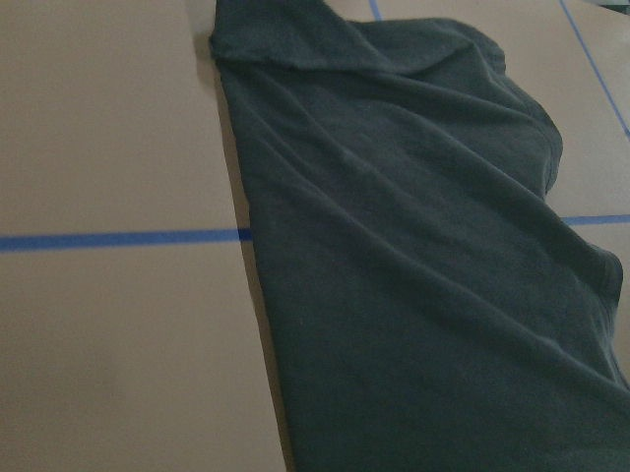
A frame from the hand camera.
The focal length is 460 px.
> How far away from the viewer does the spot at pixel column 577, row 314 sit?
about 435 mm
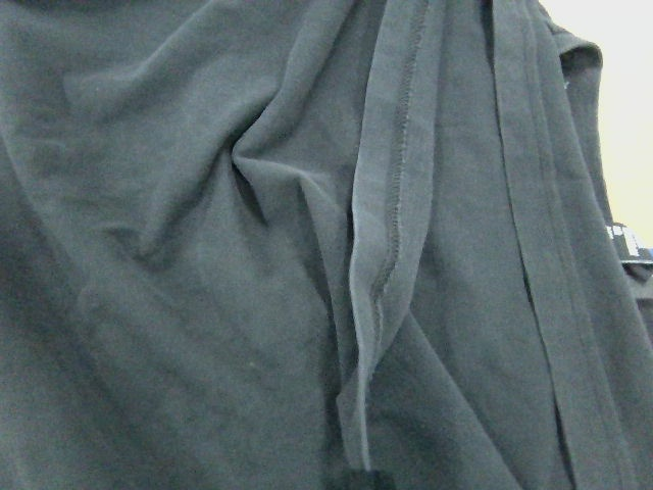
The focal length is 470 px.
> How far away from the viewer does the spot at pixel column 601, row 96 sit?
about 251 mm
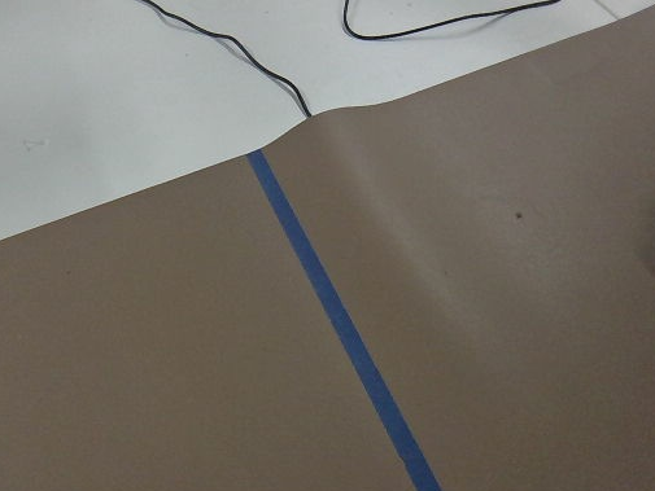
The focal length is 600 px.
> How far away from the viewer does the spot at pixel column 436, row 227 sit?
about 350 mm
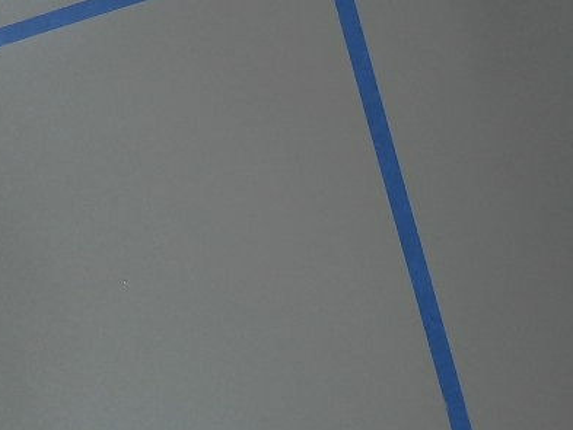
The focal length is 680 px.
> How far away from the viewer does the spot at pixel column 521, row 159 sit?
about 351 mm
